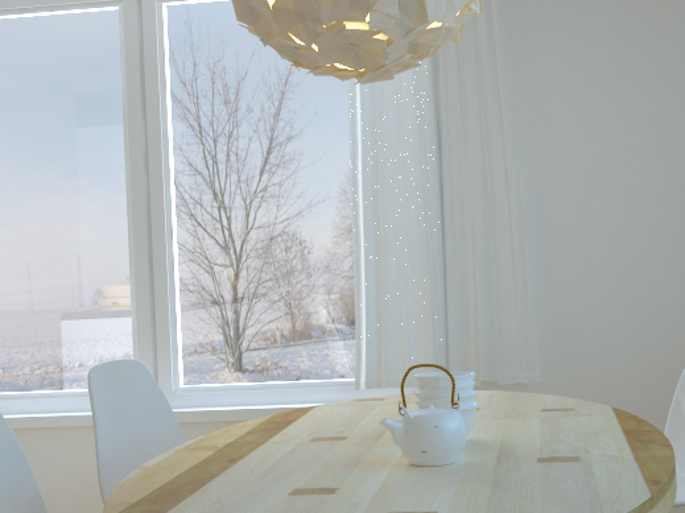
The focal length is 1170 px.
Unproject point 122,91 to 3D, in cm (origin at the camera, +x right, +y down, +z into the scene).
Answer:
(-100, -75, 532)

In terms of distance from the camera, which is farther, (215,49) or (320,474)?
(215,49)

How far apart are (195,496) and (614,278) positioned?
2.98 metres

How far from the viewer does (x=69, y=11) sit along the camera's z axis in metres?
5.38

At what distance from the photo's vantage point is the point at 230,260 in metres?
5.26

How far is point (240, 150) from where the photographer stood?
5.25 metres

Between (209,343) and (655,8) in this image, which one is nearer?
(655,8)

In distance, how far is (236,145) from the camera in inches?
207

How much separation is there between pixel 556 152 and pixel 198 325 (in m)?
1.76

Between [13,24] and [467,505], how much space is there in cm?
407

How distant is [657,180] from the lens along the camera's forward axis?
15.9ft

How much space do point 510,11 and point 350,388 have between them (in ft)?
5.83

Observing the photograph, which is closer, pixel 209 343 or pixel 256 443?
pixel 256 443

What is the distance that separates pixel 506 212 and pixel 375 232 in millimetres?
564

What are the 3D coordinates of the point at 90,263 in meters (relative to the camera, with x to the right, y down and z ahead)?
(-1.14, 0.03, 5.37)

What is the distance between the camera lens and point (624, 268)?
4.88 m

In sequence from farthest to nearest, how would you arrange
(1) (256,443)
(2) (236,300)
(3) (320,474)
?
1. (2) (236,300)
2. (1) (256,443)
3. (3) (320,474)

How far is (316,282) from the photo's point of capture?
5.19 metres

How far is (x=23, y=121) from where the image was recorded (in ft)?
17.8

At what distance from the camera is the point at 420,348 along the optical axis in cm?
490

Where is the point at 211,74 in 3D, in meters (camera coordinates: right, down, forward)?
(-0.59, -0.82, 5.27)

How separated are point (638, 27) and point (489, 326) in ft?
4.64

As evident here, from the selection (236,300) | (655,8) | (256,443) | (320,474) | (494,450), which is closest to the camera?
(320,474)
